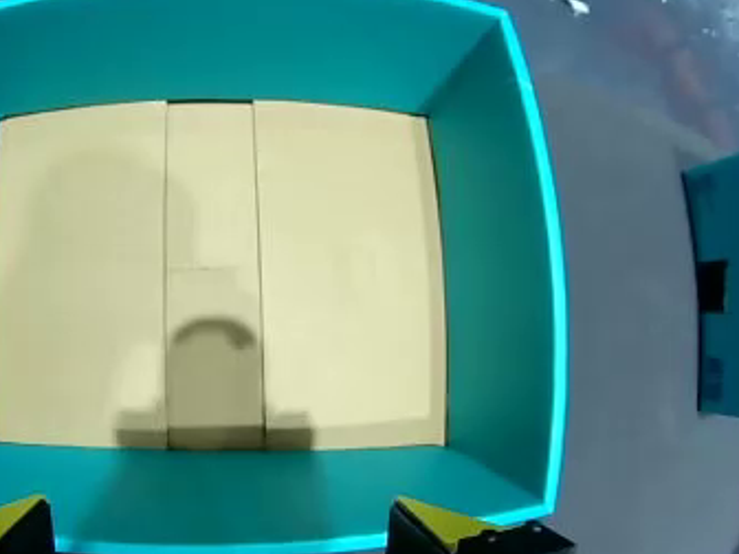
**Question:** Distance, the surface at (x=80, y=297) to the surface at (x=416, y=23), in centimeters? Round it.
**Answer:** 30

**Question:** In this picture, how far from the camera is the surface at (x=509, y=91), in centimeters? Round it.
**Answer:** 27

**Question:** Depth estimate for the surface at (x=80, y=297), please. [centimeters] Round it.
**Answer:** 28

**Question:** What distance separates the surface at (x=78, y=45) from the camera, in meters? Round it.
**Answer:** 0.23

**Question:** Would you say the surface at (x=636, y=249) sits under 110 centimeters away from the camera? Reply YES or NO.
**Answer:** YES

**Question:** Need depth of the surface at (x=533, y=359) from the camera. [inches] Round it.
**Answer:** 10

